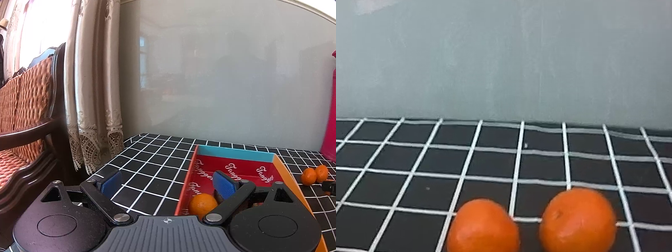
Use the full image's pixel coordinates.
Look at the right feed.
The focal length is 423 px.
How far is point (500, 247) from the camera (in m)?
0.21
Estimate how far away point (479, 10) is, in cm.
38.4
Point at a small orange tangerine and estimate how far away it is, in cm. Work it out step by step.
Position in the image: (483, 237)
Opposite edges: (446, 241), (518, 228)
Apparent size = √((518 − 446)² + (241 − 228)²) = 73 px
True size ≈ 3.7 cm
Distance from the camera = focal length × true size / apparent size = 423 × 3.7 / 73 = 21.4 cm
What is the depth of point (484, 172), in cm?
31.8
